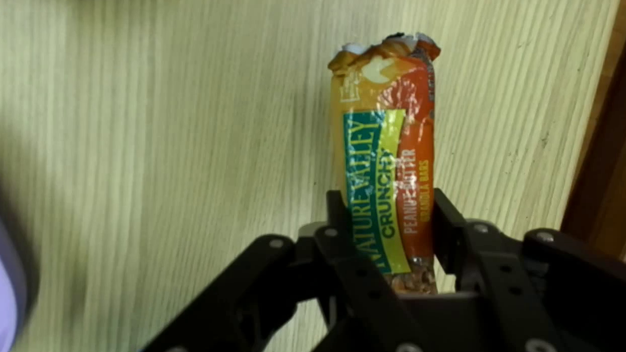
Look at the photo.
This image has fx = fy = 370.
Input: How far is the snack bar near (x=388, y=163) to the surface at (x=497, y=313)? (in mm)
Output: Looks like 74 mm.
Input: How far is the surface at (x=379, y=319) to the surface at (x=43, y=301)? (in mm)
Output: Looks like 240 mm.
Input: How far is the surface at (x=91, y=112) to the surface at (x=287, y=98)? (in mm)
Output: Looks like 111 mm.
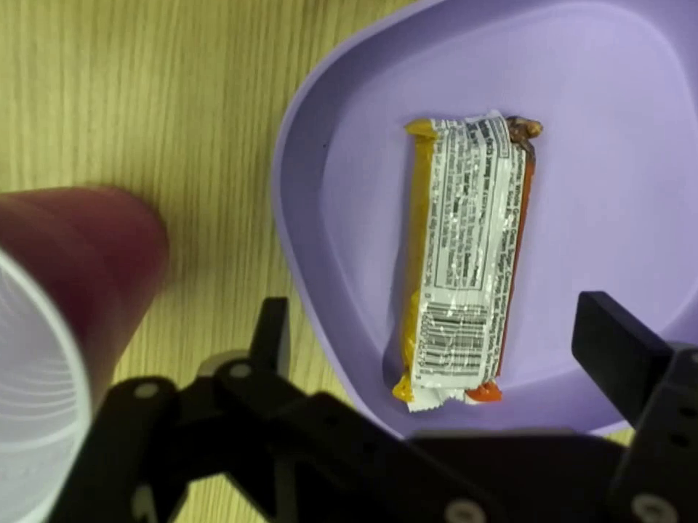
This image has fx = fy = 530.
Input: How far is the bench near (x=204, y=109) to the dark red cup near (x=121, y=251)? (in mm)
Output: Looks like 74 mm.
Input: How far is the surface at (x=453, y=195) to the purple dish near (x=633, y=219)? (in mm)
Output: Looks like 89 mm.
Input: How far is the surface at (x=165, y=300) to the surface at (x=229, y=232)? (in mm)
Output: Looks like 44 mm.
